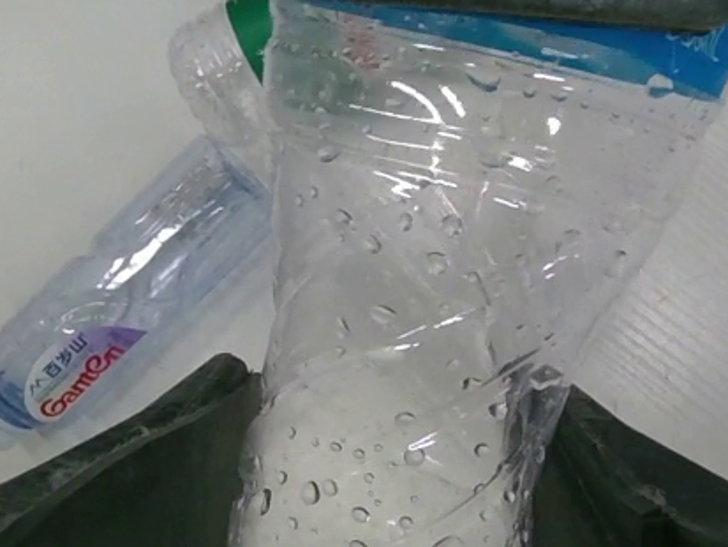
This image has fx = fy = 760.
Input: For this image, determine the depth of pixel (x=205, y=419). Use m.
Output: Around 0.114 m
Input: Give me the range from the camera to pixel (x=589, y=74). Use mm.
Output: Around 97 mm
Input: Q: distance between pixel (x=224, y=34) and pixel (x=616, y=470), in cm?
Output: Around 29.5 cm
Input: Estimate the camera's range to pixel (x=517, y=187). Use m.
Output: Around 0.103 m
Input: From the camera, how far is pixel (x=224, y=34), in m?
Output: Around 0.338 m
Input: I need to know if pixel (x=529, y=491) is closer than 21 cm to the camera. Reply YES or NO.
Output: YES
